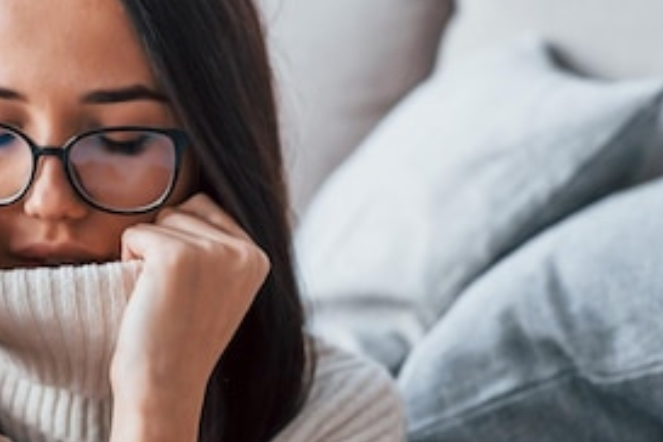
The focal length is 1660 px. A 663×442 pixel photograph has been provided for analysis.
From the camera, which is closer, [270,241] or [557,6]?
[270,241]

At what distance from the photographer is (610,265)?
4.42 ft

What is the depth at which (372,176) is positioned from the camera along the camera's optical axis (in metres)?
1.72

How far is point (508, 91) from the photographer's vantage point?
1.67 m

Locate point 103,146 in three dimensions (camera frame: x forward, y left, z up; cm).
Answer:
(101, 14, 5)

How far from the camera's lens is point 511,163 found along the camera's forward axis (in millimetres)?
1589

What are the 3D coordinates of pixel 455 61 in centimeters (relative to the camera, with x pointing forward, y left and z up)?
(189, -14, 18)

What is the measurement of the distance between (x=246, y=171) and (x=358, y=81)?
37.0 inches

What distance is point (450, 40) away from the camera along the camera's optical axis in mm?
1953

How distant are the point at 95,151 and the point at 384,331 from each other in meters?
0.66

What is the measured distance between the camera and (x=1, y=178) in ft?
3.35

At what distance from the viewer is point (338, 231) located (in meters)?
1.71

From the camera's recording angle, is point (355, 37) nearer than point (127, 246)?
No

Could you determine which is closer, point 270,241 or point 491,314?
point 270,241

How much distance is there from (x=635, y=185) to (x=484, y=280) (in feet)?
0.90

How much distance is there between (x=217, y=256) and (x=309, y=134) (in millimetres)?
987

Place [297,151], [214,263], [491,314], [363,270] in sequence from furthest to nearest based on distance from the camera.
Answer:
[297,151] → [363,270] → [491,314] → [214,263]

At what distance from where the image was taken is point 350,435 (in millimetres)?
1146

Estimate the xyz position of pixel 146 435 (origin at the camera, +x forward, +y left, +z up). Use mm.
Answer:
(995, 112, -130)

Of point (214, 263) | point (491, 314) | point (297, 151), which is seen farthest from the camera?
point (297, 151)

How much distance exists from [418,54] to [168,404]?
42.3 inches

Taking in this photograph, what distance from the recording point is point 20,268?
1044 mm

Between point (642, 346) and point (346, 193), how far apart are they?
1.70 ft
